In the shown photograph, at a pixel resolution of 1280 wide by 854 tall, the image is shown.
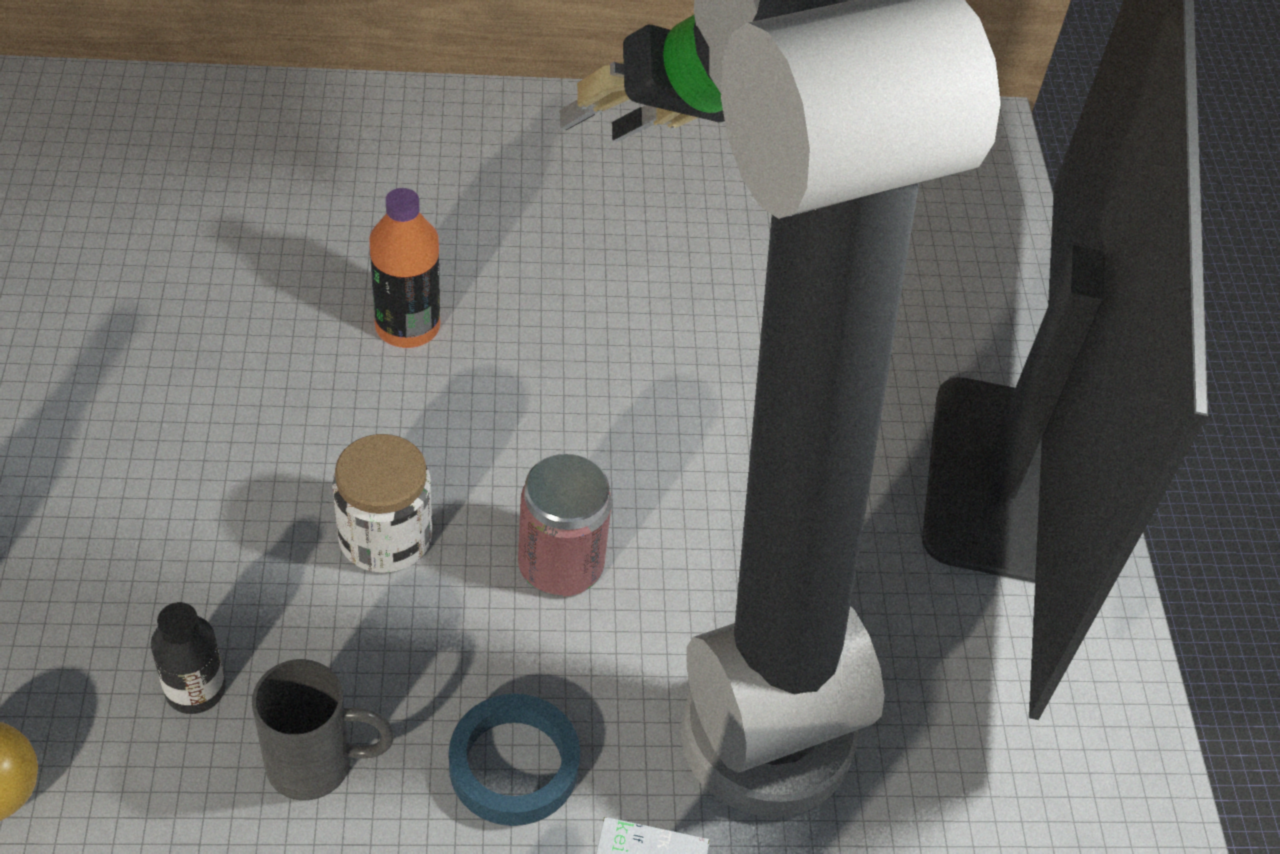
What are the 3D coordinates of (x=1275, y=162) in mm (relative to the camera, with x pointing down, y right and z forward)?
(-462, 1111, 2917)

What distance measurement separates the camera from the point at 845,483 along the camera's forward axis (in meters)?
1.09

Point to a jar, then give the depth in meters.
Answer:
(564, 525), 1.352 meters

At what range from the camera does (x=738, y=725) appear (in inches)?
48.70

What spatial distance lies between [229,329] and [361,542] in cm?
31.4

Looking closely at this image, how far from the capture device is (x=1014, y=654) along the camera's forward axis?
1437 mm

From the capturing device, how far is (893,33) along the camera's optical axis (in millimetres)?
889

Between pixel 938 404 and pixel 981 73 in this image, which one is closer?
pixel 981 73

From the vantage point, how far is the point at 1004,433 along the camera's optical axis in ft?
4.93

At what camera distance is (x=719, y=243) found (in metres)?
1.72

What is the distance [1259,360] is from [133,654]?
1.89 meters

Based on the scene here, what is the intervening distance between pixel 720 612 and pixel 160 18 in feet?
2.94

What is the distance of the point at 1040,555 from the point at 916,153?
1.833ft

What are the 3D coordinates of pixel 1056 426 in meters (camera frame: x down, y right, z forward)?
(0.000, 0.352, 1.409)

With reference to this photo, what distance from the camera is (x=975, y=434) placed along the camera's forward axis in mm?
1573

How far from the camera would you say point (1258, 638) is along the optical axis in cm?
229.4

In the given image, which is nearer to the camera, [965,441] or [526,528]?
[526,528]

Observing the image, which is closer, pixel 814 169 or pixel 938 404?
pixel 814 169
